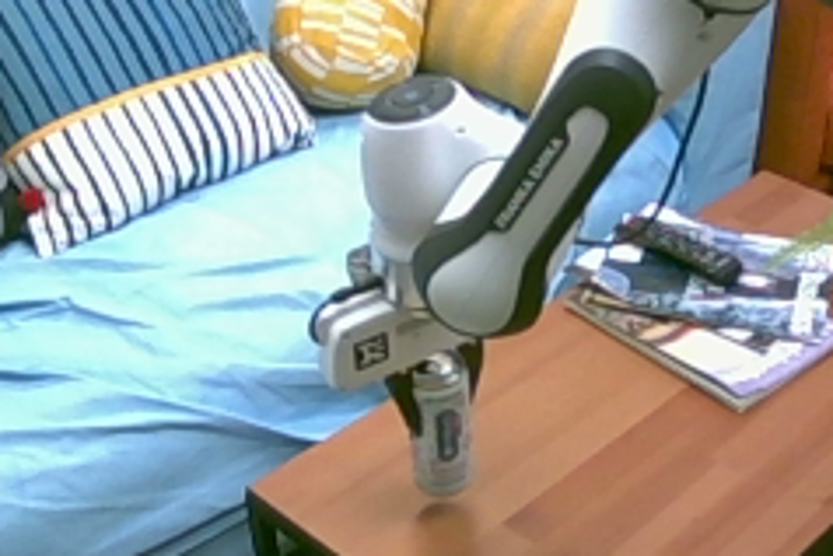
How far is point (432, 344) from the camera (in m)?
1.168
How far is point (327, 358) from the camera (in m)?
1.123
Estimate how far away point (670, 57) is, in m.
0.862
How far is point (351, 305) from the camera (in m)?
1.112
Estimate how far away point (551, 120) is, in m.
0.885
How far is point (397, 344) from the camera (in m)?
1.146
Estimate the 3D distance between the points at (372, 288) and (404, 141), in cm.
15.2
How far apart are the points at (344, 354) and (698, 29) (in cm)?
41.6
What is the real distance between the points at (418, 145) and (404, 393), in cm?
26.9
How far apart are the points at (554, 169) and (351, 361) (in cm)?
30.8
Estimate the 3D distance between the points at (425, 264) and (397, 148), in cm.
9.3
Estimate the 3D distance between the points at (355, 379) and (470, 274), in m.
0.229
